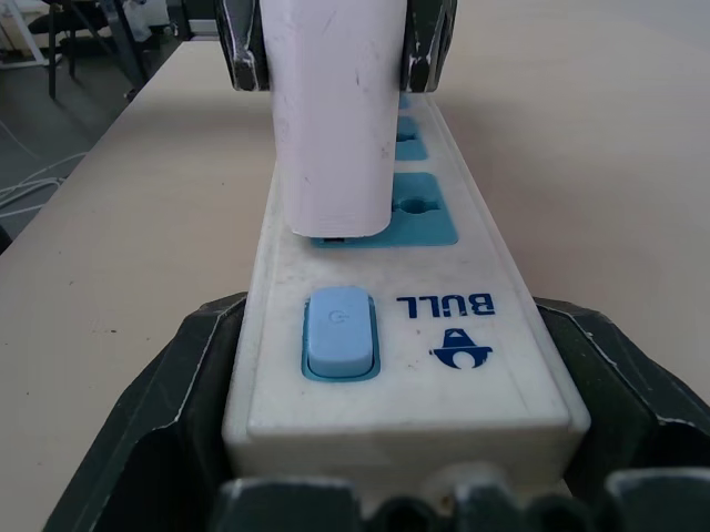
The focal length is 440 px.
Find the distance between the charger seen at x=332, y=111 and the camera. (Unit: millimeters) 72 mm
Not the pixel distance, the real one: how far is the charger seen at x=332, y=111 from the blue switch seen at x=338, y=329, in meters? 0.036 m
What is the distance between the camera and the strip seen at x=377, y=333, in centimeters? 7.3 cm
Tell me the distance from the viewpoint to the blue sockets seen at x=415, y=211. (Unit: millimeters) 106 mm
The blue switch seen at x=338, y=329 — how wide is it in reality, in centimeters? 1.2 cm
